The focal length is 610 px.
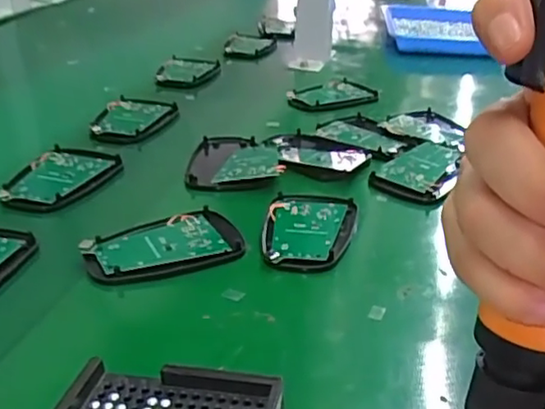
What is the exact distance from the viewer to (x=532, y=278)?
0.159 meters

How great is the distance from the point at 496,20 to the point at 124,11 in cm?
127.0

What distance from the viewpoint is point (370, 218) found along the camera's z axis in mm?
458

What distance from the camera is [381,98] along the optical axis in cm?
70.7

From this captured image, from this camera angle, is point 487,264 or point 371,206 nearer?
point 487,264

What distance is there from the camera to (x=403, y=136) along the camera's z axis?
1.901 ft

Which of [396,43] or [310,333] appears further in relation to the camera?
[396,43]

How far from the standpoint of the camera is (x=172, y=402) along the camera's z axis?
278 mm

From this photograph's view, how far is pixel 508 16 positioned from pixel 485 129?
0.094 ft

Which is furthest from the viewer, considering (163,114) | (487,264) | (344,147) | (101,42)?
(101,42)

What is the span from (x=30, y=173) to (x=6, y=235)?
0.093m

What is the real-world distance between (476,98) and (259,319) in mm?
511

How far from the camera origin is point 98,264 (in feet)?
1.304

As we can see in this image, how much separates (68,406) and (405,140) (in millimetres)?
397

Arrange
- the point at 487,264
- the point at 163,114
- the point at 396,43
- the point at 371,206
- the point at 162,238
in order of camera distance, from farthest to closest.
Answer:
1. the point at 396,43
2. the point at 163,114
3. the point at 371,206
4. the point at 162,238
5. the point at 487,264

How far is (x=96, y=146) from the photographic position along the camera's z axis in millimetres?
591

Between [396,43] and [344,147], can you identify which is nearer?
[344,147]

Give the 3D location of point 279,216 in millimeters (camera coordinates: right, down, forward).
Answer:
(7, 10, 443)

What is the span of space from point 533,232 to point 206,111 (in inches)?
22.77

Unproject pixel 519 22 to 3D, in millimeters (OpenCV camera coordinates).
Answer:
(61, -45, 149)

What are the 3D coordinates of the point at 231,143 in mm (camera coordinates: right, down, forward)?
(-34, -53, 575)

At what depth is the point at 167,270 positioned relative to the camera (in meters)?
0.393

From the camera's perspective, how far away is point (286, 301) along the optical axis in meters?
0.369
